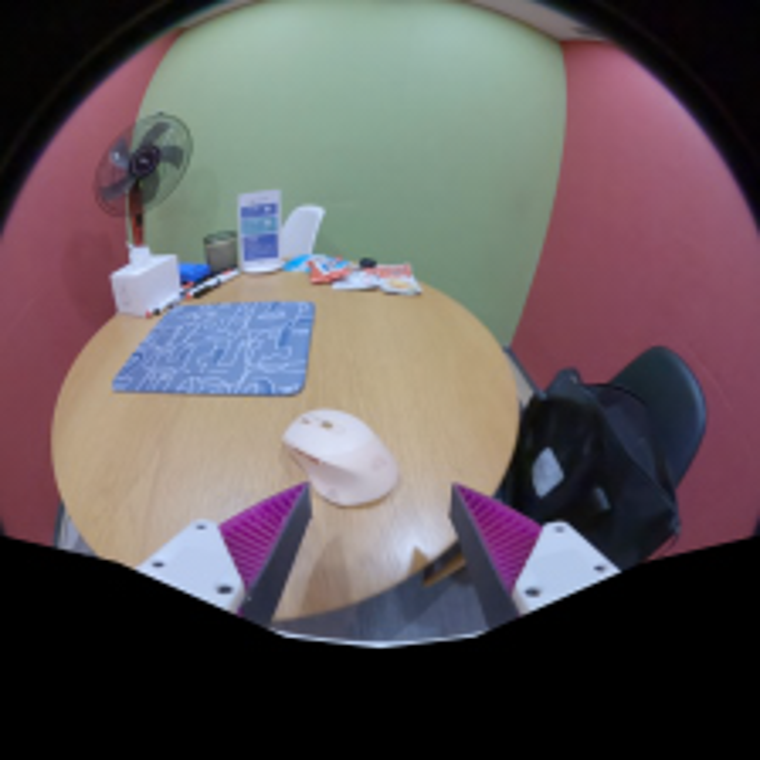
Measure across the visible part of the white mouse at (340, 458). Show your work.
Physical size: about 9.8 cm
Endpoints: (301, 418), (380, 498)
Size in pixels = sqrt((380 - 301)^2 + (498 - 418)^2) = 112 px
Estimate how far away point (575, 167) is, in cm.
97.4
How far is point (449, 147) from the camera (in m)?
1.058
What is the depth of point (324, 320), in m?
0.478
